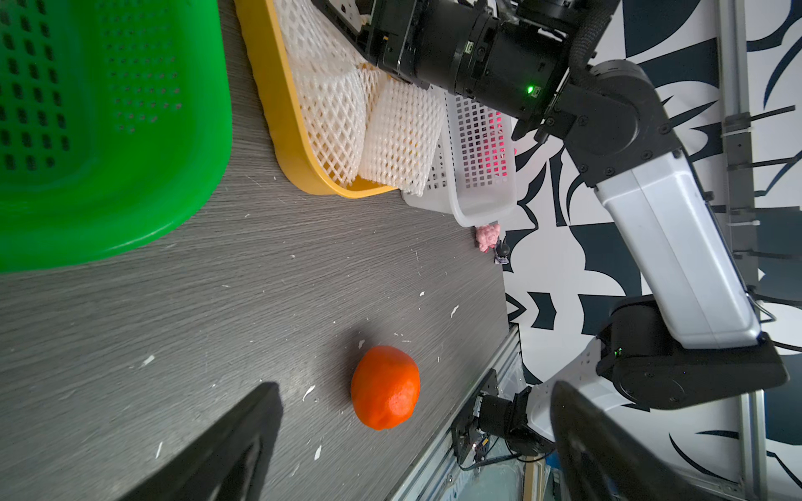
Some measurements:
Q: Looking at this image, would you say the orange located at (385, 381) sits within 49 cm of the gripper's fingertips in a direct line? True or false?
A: True
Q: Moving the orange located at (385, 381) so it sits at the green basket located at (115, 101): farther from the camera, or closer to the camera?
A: Closer
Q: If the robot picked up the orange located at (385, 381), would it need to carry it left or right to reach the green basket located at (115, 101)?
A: Left
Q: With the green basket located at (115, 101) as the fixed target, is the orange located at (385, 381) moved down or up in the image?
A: Up
